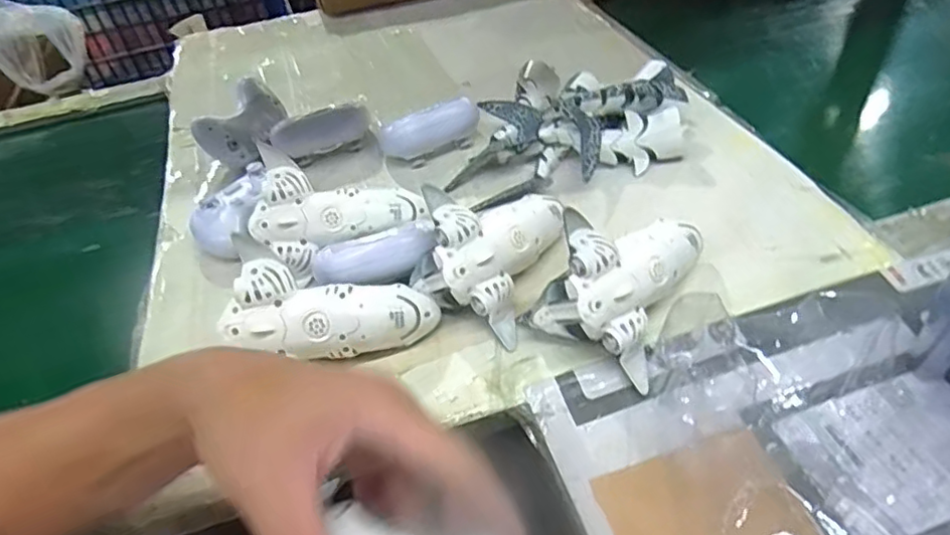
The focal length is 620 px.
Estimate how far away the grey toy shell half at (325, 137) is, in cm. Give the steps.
Opposite edges: (271, 145), (369, 117)
Real size ≈ 11.6 cm
Apparent size = √((369 - 271)² + (145 - 117)²) = 102 px
Depth = focal length · real size / apparent size = 620 · 11.6 / 102 = 70.5 cm
